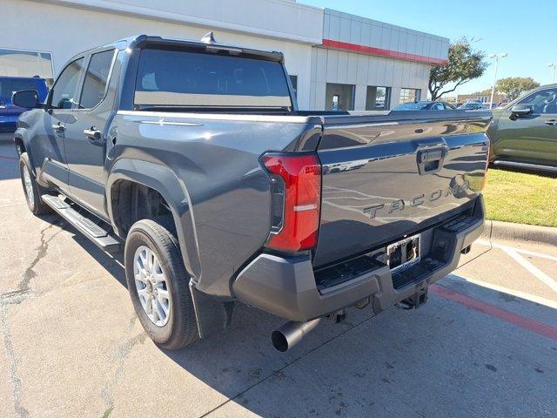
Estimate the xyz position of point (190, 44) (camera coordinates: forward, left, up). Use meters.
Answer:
(3.41, 0.74, 1.38)

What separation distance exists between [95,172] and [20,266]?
1.57 metres

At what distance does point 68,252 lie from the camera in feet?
14.7

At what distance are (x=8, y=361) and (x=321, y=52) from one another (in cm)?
2349

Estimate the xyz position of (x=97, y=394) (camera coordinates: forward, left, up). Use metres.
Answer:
(2.40, 1.07, -1.09)

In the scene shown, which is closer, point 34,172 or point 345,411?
point 345,411

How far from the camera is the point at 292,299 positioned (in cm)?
185

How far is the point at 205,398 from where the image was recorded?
239 centimetres

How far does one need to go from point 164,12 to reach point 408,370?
17174 mm

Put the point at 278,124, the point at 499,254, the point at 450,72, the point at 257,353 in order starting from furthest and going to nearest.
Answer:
1. the point at 450,72
2. the point at 499,254
3. the point at 257,353
4. the point at 278,124

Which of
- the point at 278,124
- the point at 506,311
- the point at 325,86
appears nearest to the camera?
the point at 278,124

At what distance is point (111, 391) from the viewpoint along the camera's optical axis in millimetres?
2420

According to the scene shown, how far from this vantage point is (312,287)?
187cm

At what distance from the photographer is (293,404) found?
235 centimetres

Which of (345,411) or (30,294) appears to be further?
(30,294)

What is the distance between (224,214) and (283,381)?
119 cm

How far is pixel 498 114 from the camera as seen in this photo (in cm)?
826

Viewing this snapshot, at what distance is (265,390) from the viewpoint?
2.46 meters

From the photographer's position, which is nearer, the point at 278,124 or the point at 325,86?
the point at 278,124

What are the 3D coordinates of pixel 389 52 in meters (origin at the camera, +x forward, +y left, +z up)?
(26.72, -7.32, 10.31)

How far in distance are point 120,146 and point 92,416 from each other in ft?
5.62

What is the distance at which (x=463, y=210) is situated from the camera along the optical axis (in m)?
3.08

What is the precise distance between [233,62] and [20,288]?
9.26 ft
